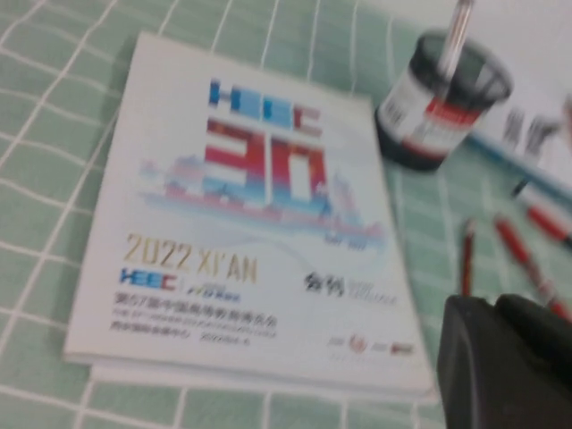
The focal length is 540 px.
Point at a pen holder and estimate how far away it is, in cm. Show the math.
Location: (427, 113)
Edges: (405, 166), (477, 44)
Size in the image = √((477 - 405)² + (166 - 44)²) = 142 px
Physical size ≈ 12.7 cm
Depth = focal length · physical size / size in the image = 540 · 12.7 / 142 = 48.3 cm
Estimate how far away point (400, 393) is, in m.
0.338
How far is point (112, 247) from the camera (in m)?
0.319
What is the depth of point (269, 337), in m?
0.320
